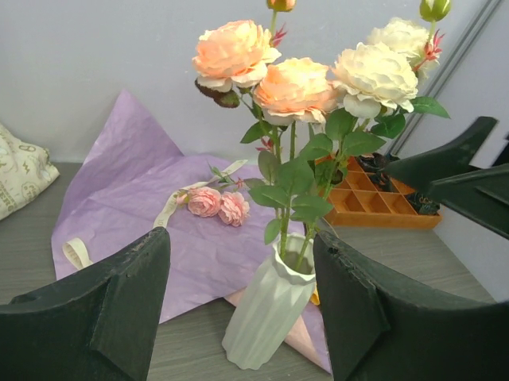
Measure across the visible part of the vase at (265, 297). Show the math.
Physical size ≈ 7.5 cm
Endpoints: (247, 286), (298, 317)
Apparent size = √((298 − 247)² + (317 − 286)²) = 60 px
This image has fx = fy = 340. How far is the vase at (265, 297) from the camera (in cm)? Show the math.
Depth = focal length × physical size / apparent size = 340 × 7.5 / 60 = 42.5 cm
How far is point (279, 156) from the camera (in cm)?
33.7
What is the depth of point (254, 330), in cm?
46.0
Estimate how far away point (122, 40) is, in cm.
65.0
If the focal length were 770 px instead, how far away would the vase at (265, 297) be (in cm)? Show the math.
Depth = focal length × physical size / apparent size = 770 × 7.5 / 60 = 96.2 cm
